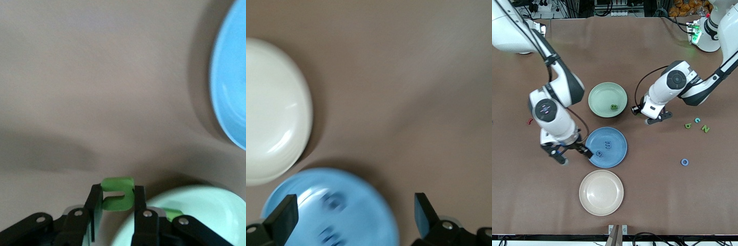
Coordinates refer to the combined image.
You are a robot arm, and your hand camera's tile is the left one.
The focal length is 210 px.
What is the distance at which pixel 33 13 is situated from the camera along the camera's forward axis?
0.169 meters

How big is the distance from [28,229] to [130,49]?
6.08 inches

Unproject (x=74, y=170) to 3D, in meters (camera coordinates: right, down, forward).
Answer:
(-0.049, 0.048, 0.213)

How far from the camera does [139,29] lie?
18.4 centimetres

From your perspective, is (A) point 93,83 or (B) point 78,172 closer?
(A) point 93,83

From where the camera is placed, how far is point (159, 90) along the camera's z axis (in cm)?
20.5

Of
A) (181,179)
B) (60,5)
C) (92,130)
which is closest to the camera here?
(60,5)

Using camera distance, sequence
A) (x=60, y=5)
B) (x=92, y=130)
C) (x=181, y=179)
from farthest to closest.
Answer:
1. (x=181, y=179)
2. (x=92, y=130)
3. (x=60, y=5)

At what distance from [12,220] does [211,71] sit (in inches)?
9.87

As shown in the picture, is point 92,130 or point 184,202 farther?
point 184,202

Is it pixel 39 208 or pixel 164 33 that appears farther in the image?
pixel 39 208

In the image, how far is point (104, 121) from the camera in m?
0.204

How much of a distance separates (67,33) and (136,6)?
2.50 inches

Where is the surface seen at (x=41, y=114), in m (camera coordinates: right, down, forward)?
(-0.074, -0.007, 0.193)

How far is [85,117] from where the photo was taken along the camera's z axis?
0.659ft

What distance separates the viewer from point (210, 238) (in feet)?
0.308

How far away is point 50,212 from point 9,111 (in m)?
0.113

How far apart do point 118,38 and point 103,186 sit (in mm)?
127

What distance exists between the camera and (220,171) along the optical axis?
255mm

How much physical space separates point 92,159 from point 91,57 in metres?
0.099

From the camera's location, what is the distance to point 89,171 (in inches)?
8.56

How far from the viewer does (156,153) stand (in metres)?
0.228

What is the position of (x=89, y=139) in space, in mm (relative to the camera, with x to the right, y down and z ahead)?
(-33, 16, 206)
